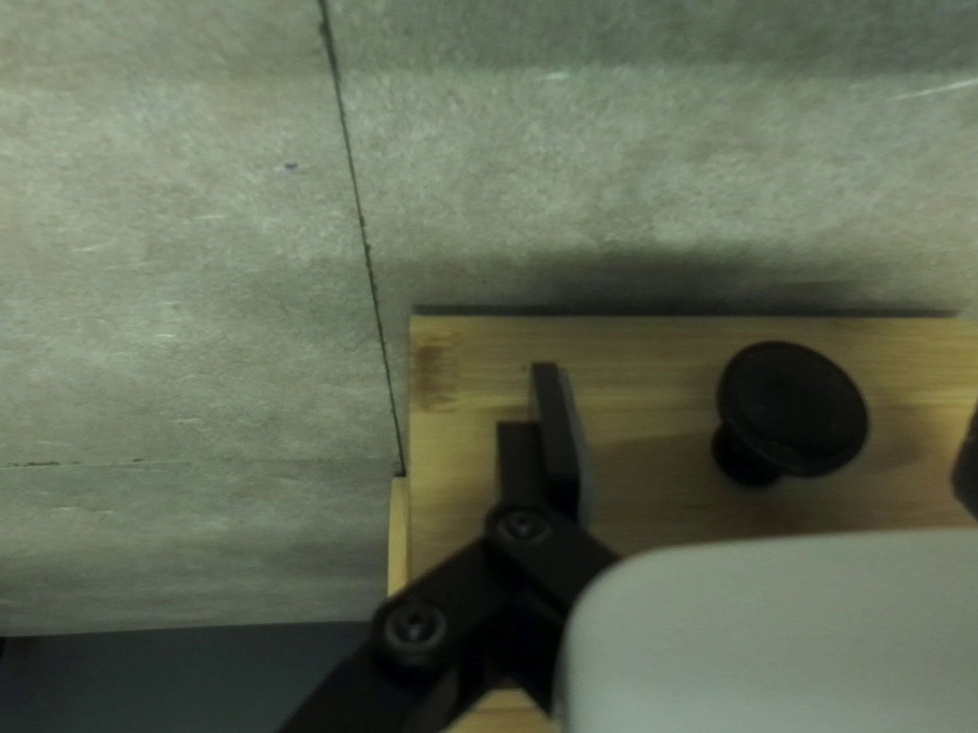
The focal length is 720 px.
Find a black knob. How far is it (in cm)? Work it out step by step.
Location: (790, 407)
Opposite edges: (718, 414), (867, 414)
Span in pixels = 867 − 718 = 149 px
Real span ≈ 3.2 cm
Distance = focal length × real span / span in pixels = 720 × 3.2 / 149 = 15.5 cm
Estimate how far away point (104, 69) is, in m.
0.121
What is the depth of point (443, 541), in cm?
15.2
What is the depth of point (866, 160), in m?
0.149
